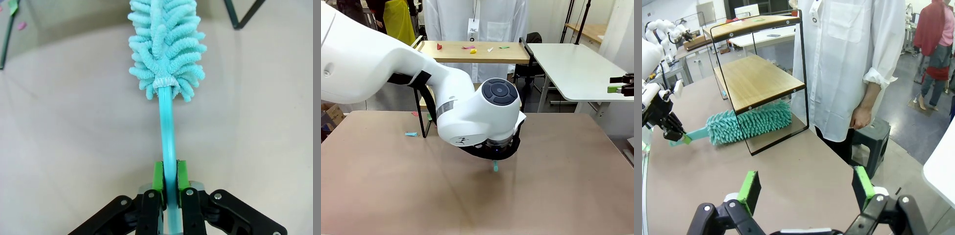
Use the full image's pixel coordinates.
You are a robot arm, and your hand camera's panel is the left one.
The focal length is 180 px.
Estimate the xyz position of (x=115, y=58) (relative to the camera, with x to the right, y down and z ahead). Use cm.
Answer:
(-5.5, -8.1, 21.6)

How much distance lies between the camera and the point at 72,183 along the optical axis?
0.214m

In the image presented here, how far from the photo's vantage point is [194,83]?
0.154m

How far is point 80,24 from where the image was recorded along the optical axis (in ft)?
0.716

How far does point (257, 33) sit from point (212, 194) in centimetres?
23.9

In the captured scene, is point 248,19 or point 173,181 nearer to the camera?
point 173,181

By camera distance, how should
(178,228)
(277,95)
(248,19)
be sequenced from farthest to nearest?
(277,95), (248,19), (178,228)

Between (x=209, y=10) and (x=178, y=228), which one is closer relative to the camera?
(x=178, y=228)

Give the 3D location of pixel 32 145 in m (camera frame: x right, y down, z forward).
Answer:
(-0.187, 0.037, 0.216)

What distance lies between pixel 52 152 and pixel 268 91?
31.2 centimetres

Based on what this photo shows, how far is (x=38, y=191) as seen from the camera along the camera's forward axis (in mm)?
215

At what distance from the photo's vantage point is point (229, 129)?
0.694 feet

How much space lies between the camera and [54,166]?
0.704ft

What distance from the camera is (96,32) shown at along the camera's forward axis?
0.217 m

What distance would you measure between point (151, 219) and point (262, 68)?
0.769ft

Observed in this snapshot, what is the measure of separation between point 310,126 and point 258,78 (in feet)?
0.415

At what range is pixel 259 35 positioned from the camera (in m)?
0.213
